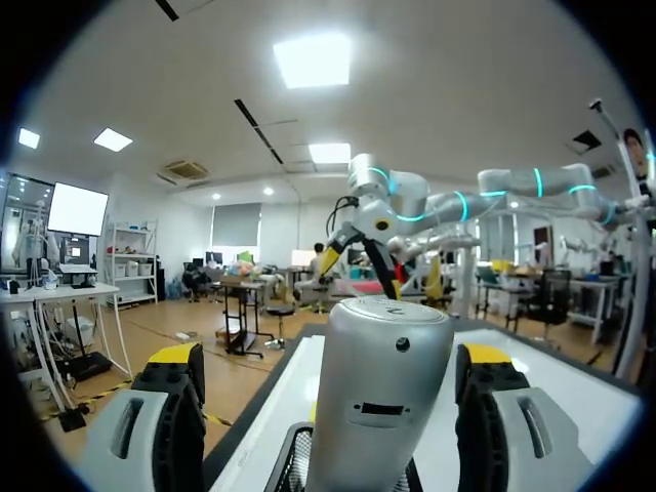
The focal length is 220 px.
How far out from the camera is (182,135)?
2.12 m

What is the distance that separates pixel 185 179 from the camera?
3.59 m

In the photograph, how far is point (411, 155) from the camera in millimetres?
3061

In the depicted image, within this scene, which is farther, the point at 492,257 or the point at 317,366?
the point at 492,257

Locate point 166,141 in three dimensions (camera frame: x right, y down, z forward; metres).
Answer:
(-2.406, -1.617, 2.126)

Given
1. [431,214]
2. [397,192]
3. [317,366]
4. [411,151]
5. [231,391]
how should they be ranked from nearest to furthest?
[317,366]
[397,192]
[431,214]
[231,391]
[411,151]

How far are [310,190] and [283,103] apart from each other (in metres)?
2.66

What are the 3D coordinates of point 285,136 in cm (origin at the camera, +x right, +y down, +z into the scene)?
(-65.4, -160.3, 261.8)

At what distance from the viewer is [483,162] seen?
9.186 ft

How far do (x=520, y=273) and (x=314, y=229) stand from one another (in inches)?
181.36

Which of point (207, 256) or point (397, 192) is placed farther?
point (207, 256)

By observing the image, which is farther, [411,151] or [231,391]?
[411,151]

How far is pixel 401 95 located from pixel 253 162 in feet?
8.56

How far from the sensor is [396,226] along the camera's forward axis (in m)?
0.39

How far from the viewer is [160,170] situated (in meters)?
2.92

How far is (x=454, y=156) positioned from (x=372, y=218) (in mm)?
3443

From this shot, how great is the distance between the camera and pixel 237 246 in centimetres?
488.9

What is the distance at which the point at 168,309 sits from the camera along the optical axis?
3076 millimetres

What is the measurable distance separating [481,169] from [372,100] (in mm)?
2588

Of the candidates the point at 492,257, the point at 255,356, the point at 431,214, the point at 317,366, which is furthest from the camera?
the point at 492,257

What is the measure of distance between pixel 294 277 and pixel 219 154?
301.7 cm

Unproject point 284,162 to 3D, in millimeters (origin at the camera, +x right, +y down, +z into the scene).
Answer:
(-837, -1569, 3434)

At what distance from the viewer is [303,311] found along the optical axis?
3.99 metres
